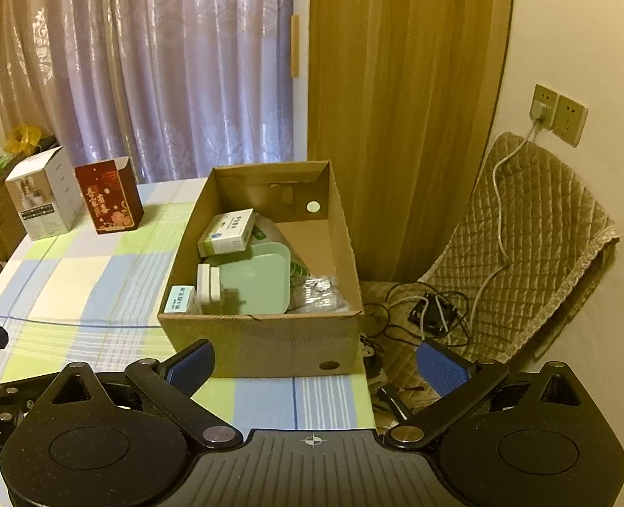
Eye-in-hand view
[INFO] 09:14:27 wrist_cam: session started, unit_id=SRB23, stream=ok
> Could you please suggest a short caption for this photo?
Robot gripper facing household items indoors
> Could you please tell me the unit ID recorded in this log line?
SRB23
> Please give distance of the plastic bag at [320, 296] from the green tray at [257, 283]. Report lengths in centimeters. Digits only.
8.7
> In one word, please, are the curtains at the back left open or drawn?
Drawn
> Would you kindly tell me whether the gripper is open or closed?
The gripper is open.
> What's the z-distance of the green tray at [257, 283] from the camera? Report lengths in centimeters. Digits only.
42.5
> what is distance between point [190, 261] and point [419, 125]
Report lengths in centimeters. Digits only.
62.5
